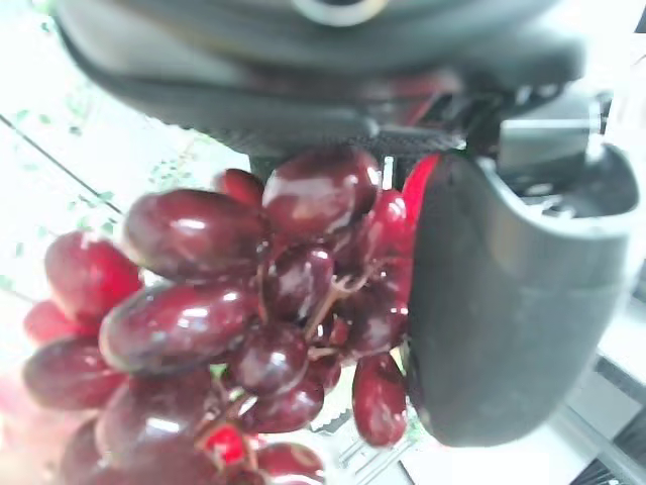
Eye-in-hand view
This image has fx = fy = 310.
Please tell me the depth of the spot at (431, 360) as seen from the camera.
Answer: About 7.0 cm
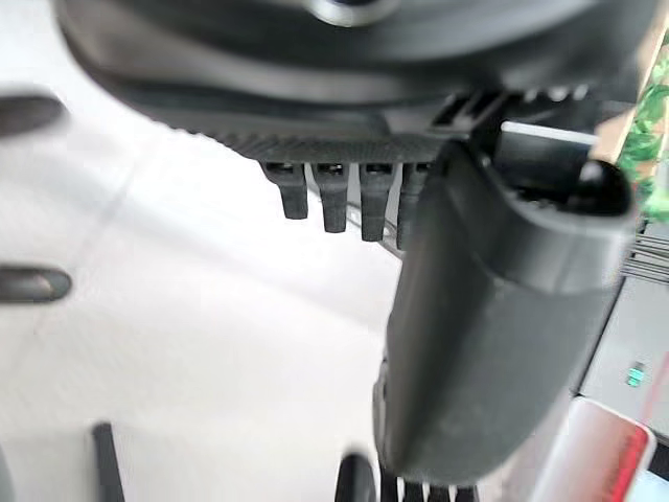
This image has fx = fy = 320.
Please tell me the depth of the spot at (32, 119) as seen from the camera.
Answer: About 45.6 cm
